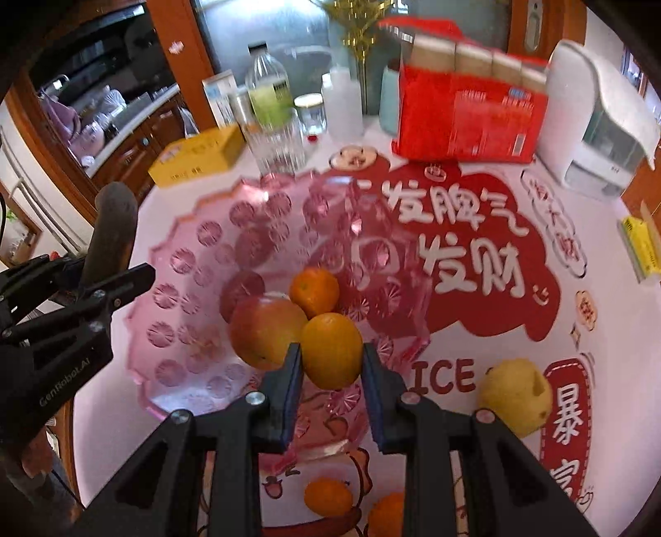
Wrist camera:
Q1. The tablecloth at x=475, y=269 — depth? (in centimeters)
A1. 25.0 cm

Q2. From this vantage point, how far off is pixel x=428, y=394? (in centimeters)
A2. 19.9 cm

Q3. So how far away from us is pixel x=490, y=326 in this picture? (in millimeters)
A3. 218 mm

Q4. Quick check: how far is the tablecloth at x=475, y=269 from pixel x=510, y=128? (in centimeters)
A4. 26.1 cm

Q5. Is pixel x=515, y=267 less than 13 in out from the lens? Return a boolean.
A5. True

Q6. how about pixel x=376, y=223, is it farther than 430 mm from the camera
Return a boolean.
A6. False

